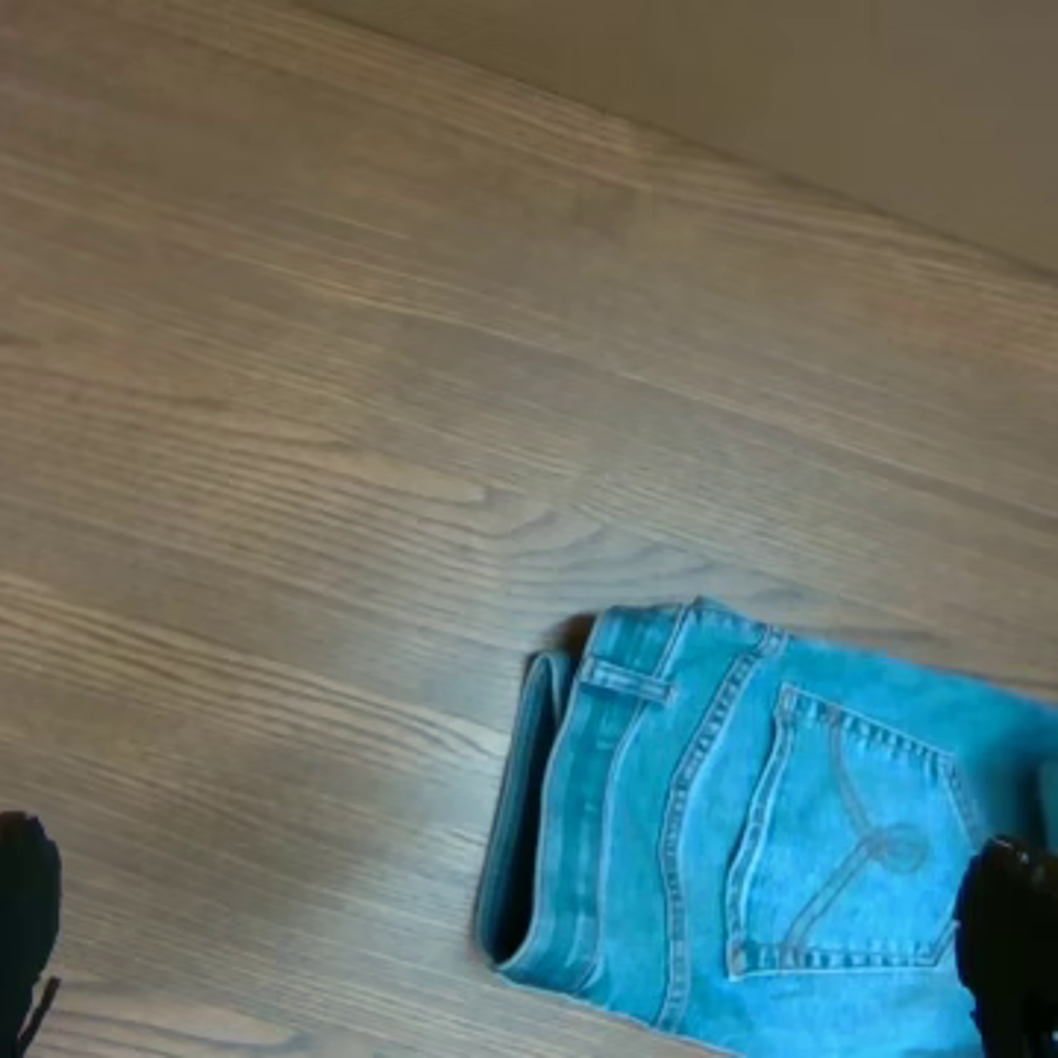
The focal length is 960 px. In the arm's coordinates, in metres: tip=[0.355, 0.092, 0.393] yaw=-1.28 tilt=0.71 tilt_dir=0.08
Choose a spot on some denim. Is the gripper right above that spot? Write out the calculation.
Denim: pixel (768, 780)
Going straight down, the gripper lands at: (371, 783)
Error right in the image ≈ 0.201 m
Error up in the image ≈ 0.002 m
Image right, in the arm's axes = (cos(yaw), sin(yaw)) = (cos(-1.28), sin(-1.28)) = (0.287, -0.958)
Image up, in the arm's axes = (-sin(yaw), cos(yaw)) = (0.958, 0.287)
Move = error right * image right + error up * image up = 0.201 * (0.287, -0.958) + 0.002 * (0.958, 0.287) = (0.060, -0.192) m
Goal = tip + move = (0.355, 0.092) + (0.060, -0.192) = (0.415, -0.100) m
Distance to move = sqrt(0.060^2 + (-0.192)^2) = 0.201 m
Lined up (within 0.02 m)? 0.201 >= 0.02, so no
